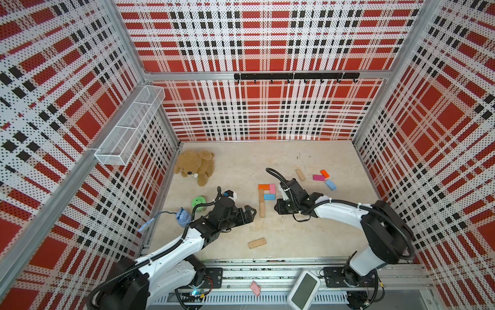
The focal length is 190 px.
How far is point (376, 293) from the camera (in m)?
0.693
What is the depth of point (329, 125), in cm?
119.6
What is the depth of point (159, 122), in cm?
108.4
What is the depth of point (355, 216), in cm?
49.8
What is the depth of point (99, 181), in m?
0.671
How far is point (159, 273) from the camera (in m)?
0.454
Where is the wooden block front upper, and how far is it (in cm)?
(262, 204), 94.9 cm
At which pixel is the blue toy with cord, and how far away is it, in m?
(145, 225), 0.699 m
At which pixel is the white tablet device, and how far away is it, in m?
(307, 285), 0.691 m
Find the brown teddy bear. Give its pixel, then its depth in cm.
(200, 165), 95.7 cm
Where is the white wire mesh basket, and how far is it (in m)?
(116, 148), 0.694 m
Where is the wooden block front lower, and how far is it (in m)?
(257, 242), 0.830 m
